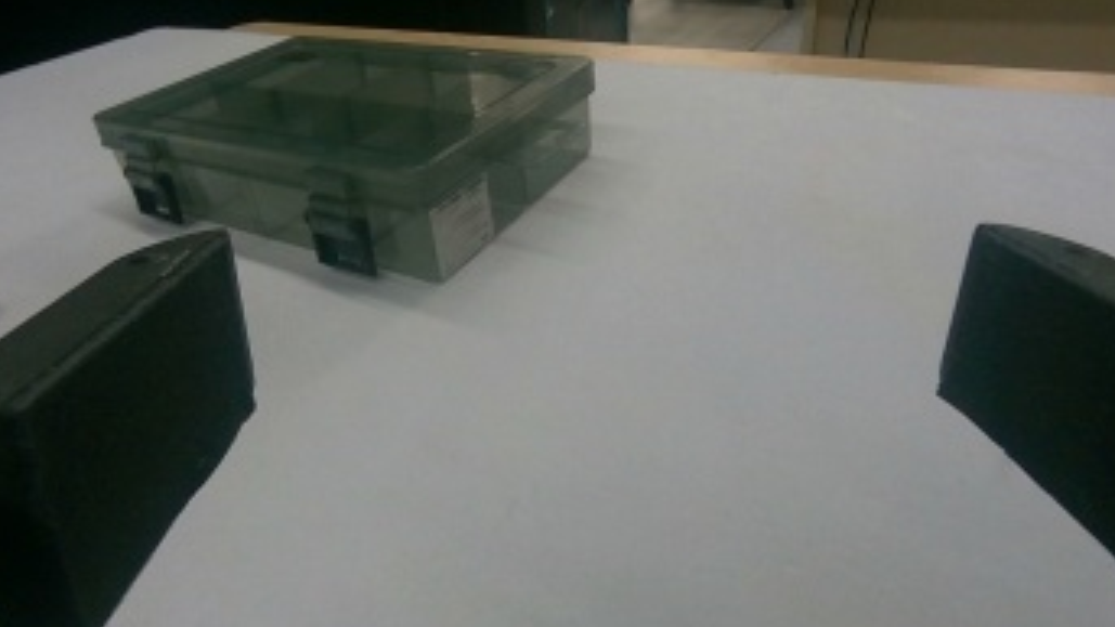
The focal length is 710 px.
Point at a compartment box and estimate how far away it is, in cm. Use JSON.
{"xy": [365, 151], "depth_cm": 25.9}
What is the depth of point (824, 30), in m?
1.510
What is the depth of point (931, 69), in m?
0.459
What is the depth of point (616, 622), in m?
0.148
